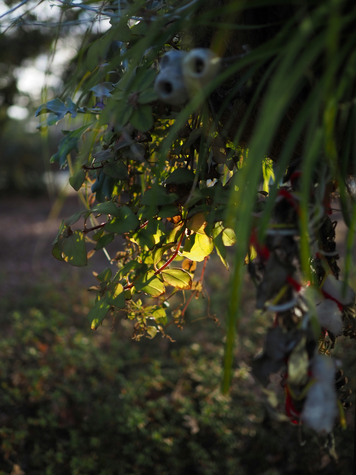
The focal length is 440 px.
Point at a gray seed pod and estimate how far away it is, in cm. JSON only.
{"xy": [199, 68], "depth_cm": 23.6}
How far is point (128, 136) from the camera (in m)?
0.331
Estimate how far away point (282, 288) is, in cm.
22.3
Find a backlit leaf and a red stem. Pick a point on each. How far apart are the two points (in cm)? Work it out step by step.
Backlit leaf: pixel (74, 249), depth ~ 30.8 cm
Red stem: pixel (169, 260), depth ~ 34.3 cm
Gap across the image ~ 6.6 cm
Depth gap = 34.3 - 30.8 = 3.5 cm
Straight-line distance = sqrt(gap across the image**2 + depth gap**2) = sqrt(6.6**2 + 3.5**2) = 7.5 cm
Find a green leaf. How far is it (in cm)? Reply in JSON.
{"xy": [69, 144], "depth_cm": 38.6}
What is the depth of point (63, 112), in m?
0.371
